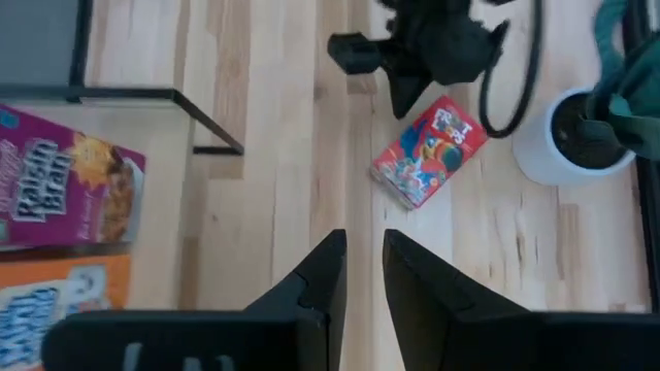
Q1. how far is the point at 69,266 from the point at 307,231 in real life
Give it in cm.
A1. 24.3 cm

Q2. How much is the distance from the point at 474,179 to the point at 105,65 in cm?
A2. 52.7 cm

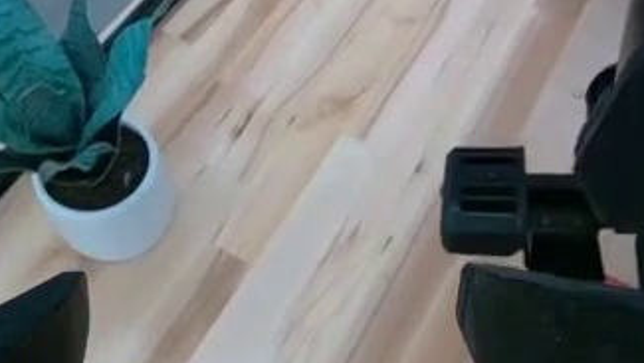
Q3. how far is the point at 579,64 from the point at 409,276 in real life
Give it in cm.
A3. 26.9 cm

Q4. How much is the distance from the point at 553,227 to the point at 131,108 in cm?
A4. 42.1 cm

